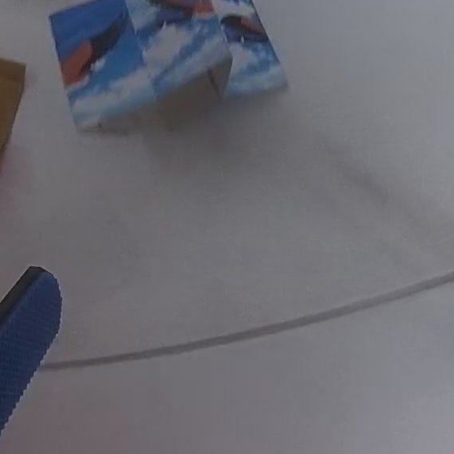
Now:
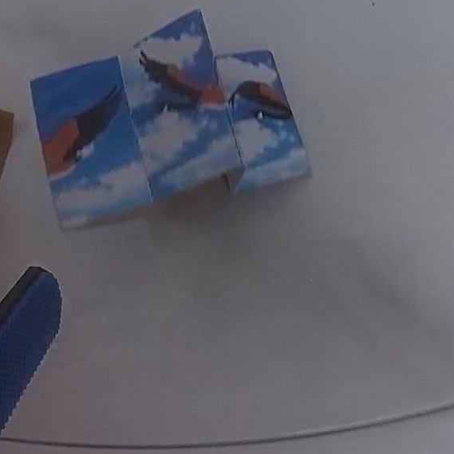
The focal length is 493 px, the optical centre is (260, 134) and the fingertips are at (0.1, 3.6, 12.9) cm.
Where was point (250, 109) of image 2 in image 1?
[233, 35]
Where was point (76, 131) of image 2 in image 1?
[90, 49]
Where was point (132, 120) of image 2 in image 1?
[137, 37]
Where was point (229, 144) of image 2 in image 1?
[219, 41]
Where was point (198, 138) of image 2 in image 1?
[193, 41]
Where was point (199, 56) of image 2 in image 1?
out of view
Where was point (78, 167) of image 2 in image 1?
[92, 78]
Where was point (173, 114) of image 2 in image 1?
[171, 27]
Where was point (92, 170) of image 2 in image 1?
[104, 79]
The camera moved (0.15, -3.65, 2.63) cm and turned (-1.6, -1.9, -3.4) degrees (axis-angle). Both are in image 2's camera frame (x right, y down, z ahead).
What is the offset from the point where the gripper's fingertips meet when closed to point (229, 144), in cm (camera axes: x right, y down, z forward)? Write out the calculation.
In image 1: (219, 41)
Lens distortion: small
Without the rotation = (219, 41) rotated by (1.6, 1.9, 3.4) degrees = (241, 25)
Disparity in y = 25 - 144 = -119 px
Pixels from centre = 25 - 134 = -109 px
Depth = (focal length · move down - pixels from centre · move ahead) / disparity = (493 · (-3.65) - (-109) · 2.63) / (-119) = (-1799.45 - (-286.67)) / (-119) = -1512.78 / (-119) = 12.7 cm
Right of the camera = (x - centre x) · depth / focal length = (229 - 260) · 12.7 / 493 = -0.8 cm
Down from the camera = (y - centre y) · depth / focal length = (144 - 134) · 12.7 / 493 = 0.3 cm
From the fingertips = (right, down, depth) - fingertips = (-0.8, 0.3, 12.7) - (0.1, 3.6, 12.9) = (-0.9, -3.3, -0.2) cm
Between the fingers? no
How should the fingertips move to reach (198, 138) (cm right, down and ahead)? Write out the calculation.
In image 1: (193, 41)
Lens distortion: small
Without the rotation = (193, 41) rotated by (1.6, 1.9, 3.4) degrees = (215, 24)
Disparity in y = 24 - 138 = -114 px
Pixels from centre = 24 - 134 = -110 px
Depth = (focal length · move down - pixels from centre · move ahead) / disparity = (493 · (-3.65) - (-110) · 2.63) / (-114) = (-1799.45 - (-289.3)) / (-114) = -1510.15 / (-114) = 13.2 cm
Right of the camera = (x - centre x) · depth / focal length = (198 - 260) · 13.2 / 493 = -1.7 cm
Down from the camera = (y - centre y) · depth / focal length = (138 - 134) · 13.2 / 493 = 0.1 cm
From the fingertips = (right, down, depth) - fingertips = (-1.7, 0.1, 13.2) - (0.1, 3.6, 12.9) = (-1.8, -3.5, 0.3) cm
Between the fingers? no
